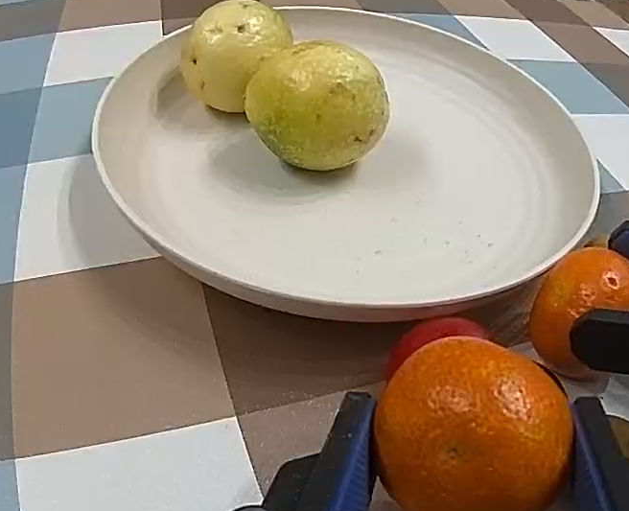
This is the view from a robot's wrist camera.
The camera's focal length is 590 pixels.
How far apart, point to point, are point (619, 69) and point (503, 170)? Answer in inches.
9.1 in
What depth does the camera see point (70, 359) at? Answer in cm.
18.9 cm
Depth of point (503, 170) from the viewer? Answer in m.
0.279 m
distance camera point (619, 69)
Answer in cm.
41.6 cm
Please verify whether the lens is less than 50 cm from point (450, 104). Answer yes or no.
Yes
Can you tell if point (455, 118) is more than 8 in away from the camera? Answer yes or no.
Yes
